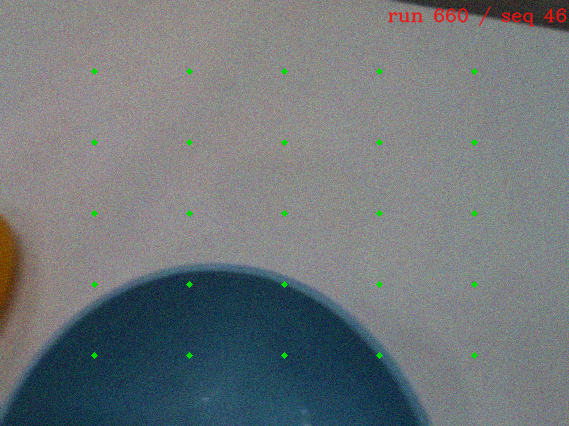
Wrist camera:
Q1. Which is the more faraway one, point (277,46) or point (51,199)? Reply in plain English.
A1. Point (277,46) is further away.

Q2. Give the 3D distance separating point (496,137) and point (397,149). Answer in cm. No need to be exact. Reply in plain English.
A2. Looks like 7 cm.

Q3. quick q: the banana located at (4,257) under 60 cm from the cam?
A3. Yes

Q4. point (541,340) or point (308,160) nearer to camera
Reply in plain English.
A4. Point (541,340), it seems.

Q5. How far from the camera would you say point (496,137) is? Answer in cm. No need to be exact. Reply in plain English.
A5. I'd say 36 cm.

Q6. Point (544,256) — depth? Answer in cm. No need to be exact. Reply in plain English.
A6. I'd estimate 31 cm.

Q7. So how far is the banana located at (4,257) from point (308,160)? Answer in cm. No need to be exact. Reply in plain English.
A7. Somewhere around 20 cm.

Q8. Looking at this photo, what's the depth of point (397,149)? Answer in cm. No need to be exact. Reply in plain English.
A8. Maybe 36 cm.

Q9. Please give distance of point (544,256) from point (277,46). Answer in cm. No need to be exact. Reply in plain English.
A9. Approximately 25 cm.

